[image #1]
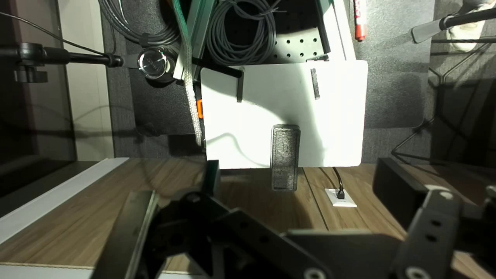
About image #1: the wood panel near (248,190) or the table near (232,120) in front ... table
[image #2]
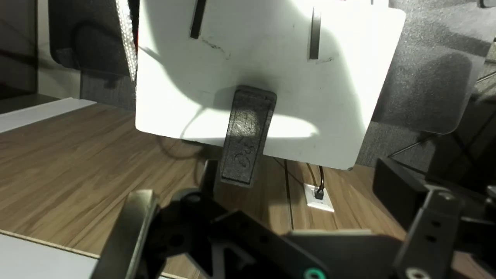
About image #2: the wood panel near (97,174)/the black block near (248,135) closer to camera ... black block
